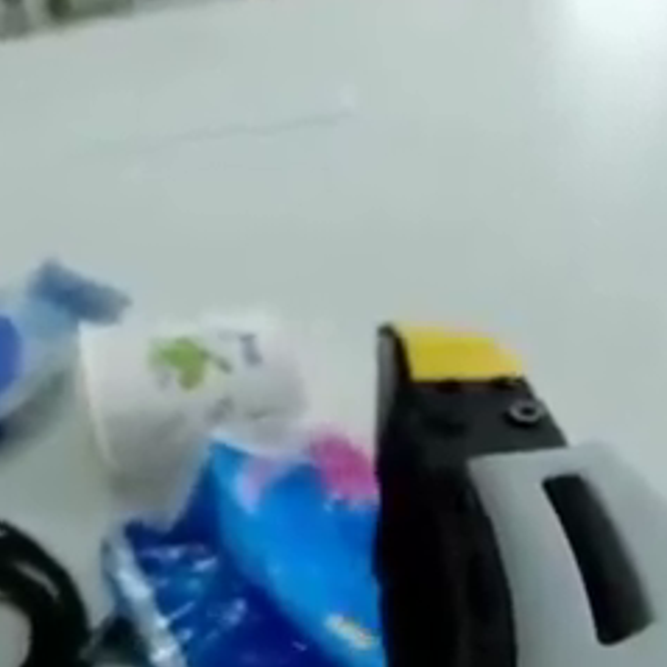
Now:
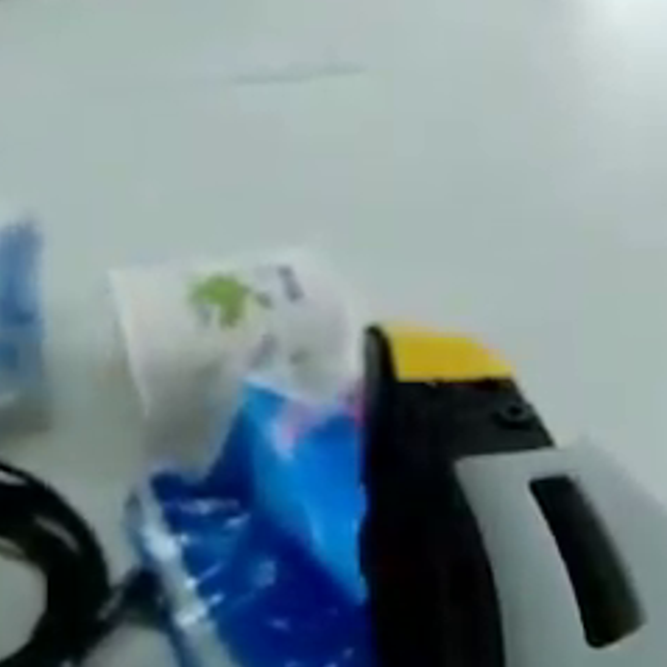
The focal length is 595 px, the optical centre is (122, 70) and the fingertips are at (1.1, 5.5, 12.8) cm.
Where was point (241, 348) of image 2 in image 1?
[201, 409]
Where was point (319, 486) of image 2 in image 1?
[281, 532]
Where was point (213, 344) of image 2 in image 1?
[174, 405]
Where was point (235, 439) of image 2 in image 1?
[201, 491]
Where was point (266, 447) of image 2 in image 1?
[230, 499]
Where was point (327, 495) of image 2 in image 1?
[289, 539]
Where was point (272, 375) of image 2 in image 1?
[234, 432]
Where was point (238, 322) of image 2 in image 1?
[198, 385]
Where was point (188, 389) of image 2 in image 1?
[153, 446]
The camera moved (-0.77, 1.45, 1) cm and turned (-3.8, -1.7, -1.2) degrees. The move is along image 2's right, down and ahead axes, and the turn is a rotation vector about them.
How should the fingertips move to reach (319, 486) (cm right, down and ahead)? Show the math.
Match in image 1: (281, 532)
Lens distortion: too large to triangulate
Estimated depth ~ 13.9 cm
Right of the camera ~ 5.9 cm
Down from the camera ~ 12.5 cm
Offset = (right, down, depth) - fingertips = (5.9, 12.5, 13.9) - (1.1, 5.5, 12.8) = (4.8, 7.0, 1.1) cm
Would closing now pinch that exact spot? no
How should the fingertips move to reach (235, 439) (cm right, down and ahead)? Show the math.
Match in image 1: (201, 491)
Lens distortion: too large to triangulate
Estimated depth ~ 16.6 cm
Right of the camera ~ 3.7 cm
Down from the camera ~ 12.2 cm
Offset = (right, down, depth) - fingertips = (3.7, 12.2, 16.6) - (1.1, 5.5, 12.8) = (2.6, 6.7, 3.8) cm
Would closing now pinch that exact spot? no
